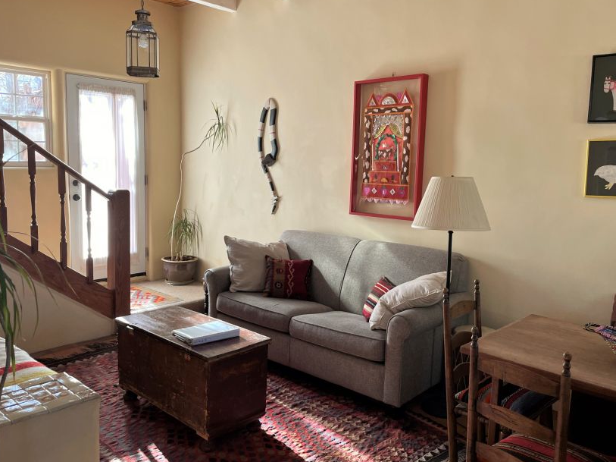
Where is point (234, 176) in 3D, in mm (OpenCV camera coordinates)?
(-749, -557, 5340)

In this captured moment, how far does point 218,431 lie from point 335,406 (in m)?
0.80

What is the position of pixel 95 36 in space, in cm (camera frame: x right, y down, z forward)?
(-213, -195, 524)

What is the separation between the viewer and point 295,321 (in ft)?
11.4

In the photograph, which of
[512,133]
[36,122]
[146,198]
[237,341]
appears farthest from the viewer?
[146,198]

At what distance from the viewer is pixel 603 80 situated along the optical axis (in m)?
2.92

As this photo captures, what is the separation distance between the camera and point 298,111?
4617 millimetres

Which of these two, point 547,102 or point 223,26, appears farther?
point 223,26

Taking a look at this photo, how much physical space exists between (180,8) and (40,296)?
3.64m

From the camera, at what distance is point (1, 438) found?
178 cm

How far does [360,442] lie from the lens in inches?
108

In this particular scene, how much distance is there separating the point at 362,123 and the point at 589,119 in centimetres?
165

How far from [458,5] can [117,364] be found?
338cm

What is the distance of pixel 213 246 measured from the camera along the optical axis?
5.72 meters

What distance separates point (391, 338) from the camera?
9.66 feet

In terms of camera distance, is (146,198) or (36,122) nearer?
(36,122)

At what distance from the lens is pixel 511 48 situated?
3.29 metres

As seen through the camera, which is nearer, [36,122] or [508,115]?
[508,115]

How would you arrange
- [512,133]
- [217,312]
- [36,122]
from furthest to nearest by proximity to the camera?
[36,122] > [217,312] > [512,133]

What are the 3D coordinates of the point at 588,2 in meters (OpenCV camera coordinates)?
(1.60, -1.30, 2.97)

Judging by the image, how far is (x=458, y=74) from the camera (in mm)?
3559

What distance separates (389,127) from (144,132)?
3.04 metres

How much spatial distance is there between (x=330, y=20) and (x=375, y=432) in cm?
317
